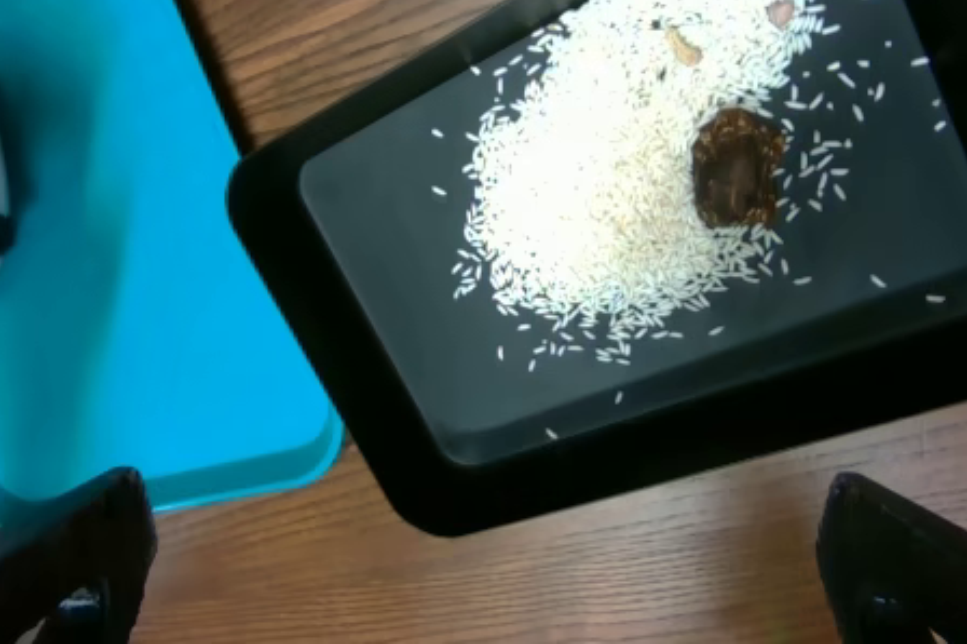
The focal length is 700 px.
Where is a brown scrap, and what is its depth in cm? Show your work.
Position in the image: (739, 145)
Edges: (739, 109), (739, 223)
Size in the image = 223 - 109 = 114 px
True size: about 4.1 cm
Distance from the camera = focal length * true size / size in the image = 700 * 4.1 / 114 = 25.2 cm
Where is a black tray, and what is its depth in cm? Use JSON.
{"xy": [840, 355], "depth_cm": 27.3}
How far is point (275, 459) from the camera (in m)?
0.370
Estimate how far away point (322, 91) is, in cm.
30.7
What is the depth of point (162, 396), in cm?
38.2
